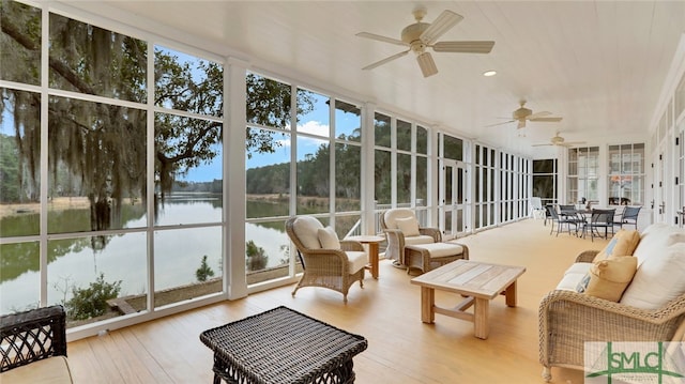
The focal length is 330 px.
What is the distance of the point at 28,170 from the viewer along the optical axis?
2600 mm

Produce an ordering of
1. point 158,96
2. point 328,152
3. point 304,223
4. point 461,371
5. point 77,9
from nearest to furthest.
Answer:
point 461,371
point 77,9
point 158,96
point 304,223
point 328,152

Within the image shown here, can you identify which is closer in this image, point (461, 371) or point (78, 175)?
point (461, 371)

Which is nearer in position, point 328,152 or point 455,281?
point 455,281

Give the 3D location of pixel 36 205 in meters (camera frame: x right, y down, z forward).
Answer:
(-2.47, 0.11, 2.63)

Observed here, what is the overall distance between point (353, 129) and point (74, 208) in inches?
152

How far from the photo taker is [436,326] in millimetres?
3004

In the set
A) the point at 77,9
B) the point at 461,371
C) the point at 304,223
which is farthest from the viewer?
the point at 304,223

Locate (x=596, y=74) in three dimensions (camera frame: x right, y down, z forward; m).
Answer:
(3.38, -1.56, 4.33)

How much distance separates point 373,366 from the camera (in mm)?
2359

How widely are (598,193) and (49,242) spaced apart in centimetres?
1251

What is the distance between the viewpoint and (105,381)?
218cm

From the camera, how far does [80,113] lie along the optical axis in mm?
2855

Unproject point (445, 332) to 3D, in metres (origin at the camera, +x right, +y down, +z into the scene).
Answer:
(0.92, 1.25, 2.90)

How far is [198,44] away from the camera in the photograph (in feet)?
11.3

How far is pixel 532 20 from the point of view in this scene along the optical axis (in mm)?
2980

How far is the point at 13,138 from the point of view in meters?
2.54

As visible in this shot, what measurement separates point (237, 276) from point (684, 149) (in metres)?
5.55

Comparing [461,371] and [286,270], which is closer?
[461,371]

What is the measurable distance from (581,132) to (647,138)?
2.07m

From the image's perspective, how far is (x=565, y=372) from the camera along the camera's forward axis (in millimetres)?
2256

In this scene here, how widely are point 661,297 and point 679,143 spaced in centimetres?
357

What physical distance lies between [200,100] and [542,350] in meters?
3.87
